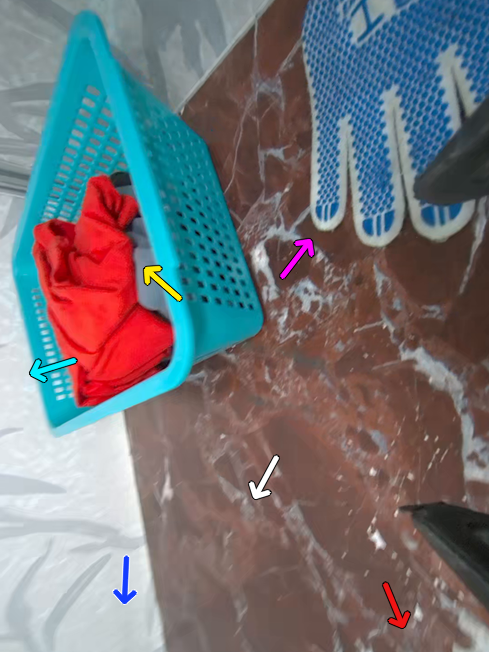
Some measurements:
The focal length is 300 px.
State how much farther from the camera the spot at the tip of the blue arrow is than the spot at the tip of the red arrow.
0.281 metres
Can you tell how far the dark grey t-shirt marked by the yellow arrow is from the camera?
0.236 metres
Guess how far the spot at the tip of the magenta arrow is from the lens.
0.237 metres
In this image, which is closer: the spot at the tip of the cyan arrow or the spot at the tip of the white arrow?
the spot at the tip of the white arrow
